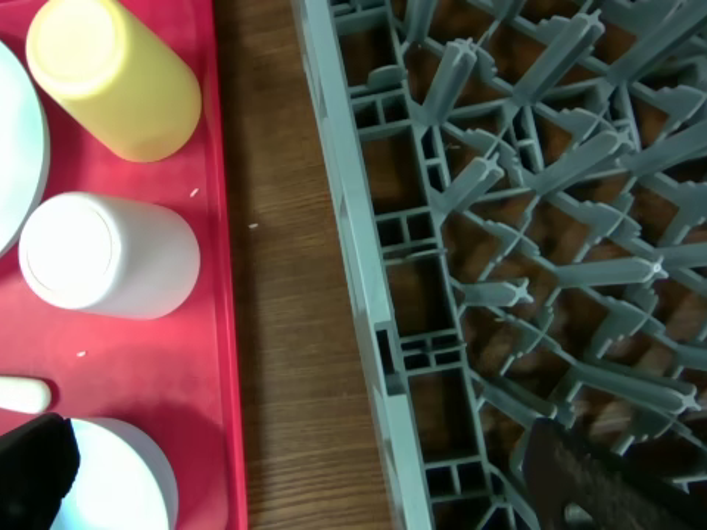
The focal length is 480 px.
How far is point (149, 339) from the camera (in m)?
0.303
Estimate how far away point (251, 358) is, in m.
0.296
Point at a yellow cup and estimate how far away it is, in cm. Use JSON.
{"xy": [105, 66], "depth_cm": 22.8}
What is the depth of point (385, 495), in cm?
28.0
